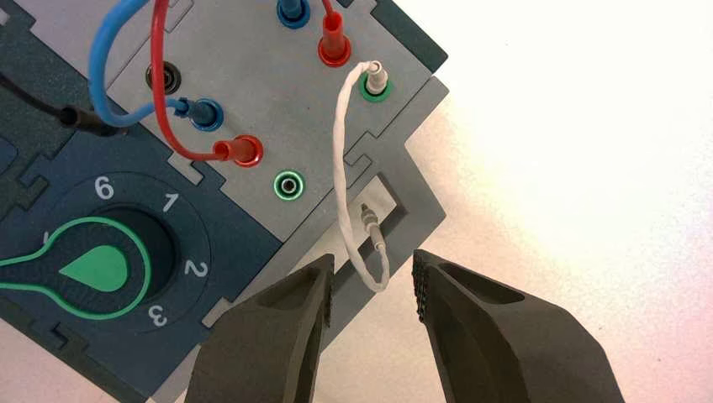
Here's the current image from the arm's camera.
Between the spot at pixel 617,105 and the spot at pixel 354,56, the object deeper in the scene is the spot at pixel 617,105.
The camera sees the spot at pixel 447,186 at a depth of 24.8 centimeters.
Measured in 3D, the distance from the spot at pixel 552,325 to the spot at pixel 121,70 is 17.8 centimeters.
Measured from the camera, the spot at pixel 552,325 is 7.7 centimeters away.
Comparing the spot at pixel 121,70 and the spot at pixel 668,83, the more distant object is the spot at pixel 668,83.
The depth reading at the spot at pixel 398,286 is 25.6 centimeters.
